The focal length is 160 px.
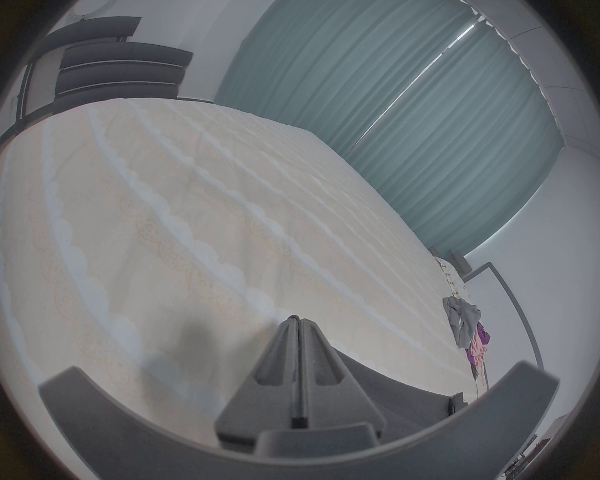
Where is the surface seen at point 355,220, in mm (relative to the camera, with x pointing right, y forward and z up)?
(131, 365, 47)

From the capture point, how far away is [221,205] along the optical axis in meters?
0.151

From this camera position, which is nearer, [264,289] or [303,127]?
[264,289]

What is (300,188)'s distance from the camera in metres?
0.286

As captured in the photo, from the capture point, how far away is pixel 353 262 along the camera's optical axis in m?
0.241

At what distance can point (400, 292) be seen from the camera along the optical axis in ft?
0.945

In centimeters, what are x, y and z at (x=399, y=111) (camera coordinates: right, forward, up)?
(81.8, 96.5, 105.5)

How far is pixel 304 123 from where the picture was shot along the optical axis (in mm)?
1281

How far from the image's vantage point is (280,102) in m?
1.235

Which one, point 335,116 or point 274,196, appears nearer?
point 274,196

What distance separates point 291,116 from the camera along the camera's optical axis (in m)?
1.277

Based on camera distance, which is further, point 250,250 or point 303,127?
point 303,127

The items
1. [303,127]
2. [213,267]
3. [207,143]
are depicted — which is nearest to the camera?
[213,267]

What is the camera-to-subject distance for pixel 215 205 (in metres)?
0.147

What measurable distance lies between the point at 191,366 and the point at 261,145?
0.372 metres

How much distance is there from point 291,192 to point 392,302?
9.91 inches

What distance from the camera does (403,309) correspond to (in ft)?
0.838

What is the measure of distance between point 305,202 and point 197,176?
16.3 centimetres

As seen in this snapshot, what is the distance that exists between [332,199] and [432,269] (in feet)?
2.776

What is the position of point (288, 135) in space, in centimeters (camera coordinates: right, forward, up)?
(-4.1, 55.6, 40.2)

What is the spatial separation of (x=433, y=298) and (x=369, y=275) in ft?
1.415

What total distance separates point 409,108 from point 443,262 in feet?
4.376

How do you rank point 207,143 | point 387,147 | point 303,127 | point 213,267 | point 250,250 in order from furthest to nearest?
point 303,127
point 387,147
point 207,143
point 250,250
point 213,267
